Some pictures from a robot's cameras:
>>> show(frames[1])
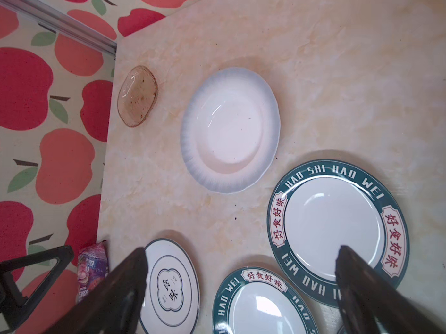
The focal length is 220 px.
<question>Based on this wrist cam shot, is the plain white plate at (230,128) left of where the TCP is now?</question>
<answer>yes</answer>
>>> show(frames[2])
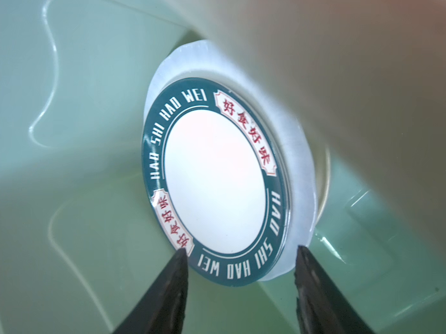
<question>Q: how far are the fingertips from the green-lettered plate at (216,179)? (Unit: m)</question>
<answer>0.098</answer>
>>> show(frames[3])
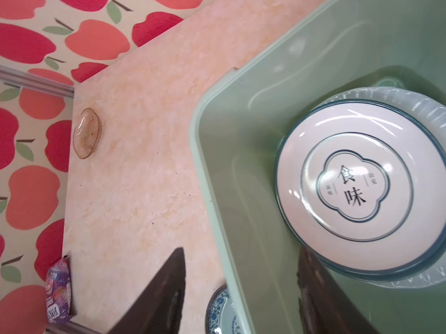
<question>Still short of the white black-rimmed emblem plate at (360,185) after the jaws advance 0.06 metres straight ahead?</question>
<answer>yes</answer>
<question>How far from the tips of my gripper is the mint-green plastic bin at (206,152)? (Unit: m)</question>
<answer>0.122</answer>
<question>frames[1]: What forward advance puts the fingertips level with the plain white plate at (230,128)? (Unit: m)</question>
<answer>0.328</answer>
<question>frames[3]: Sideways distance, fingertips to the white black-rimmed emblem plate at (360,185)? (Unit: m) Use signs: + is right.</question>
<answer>0.135</answer>
